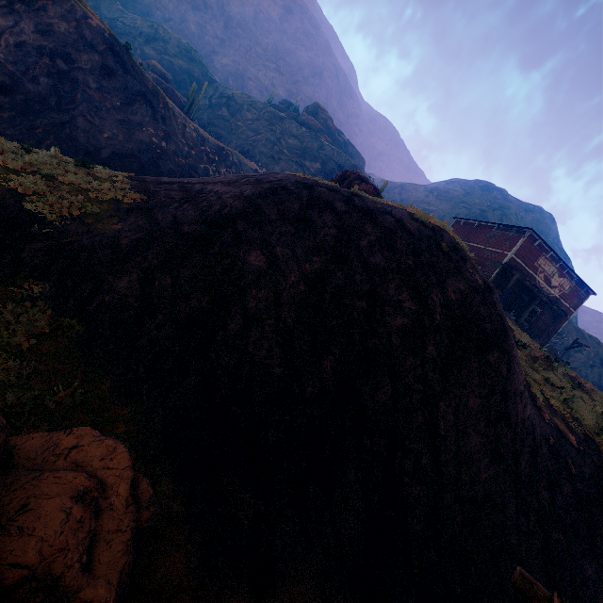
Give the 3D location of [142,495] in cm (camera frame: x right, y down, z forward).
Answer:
(-194, 237, 368)

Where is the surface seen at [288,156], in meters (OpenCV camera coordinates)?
(-1.99, -22.58, 47.06)

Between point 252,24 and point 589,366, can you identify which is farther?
point 252,24

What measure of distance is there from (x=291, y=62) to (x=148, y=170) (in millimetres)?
77762

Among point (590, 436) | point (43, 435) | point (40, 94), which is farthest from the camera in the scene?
point (40, 94)

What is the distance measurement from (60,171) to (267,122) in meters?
46.4

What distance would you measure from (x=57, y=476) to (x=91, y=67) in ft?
93.7

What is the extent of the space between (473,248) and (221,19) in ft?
282

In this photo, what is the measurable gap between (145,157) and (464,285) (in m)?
24.2

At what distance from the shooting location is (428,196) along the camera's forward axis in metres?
65.8

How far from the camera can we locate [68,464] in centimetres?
348

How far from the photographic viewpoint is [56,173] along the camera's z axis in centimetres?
1043

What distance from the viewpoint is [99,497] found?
3.25m

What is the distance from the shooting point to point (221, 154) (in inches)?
1385

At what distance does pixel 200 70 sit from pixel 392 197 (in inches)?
1816

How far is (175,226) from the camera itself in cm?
1008

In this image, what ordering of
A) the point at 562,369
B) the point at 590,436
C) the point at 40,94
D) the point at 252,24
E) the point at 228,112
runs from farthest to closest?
1. the point at 252,24
2. the point at 228,112
3. the point at 40,94
4. the point at 562,369
5. the point at 590,436

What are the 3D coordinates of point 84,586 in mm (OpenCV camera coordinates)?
(-1898, 2491, 2635)

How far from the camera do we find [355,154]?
6444cm

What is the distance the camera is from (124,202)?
10922 millimetres

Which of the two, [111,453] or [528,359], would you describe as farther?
[528,359]

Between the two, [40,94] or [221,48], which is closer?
[40,94]

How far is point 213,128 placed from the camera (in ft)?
158
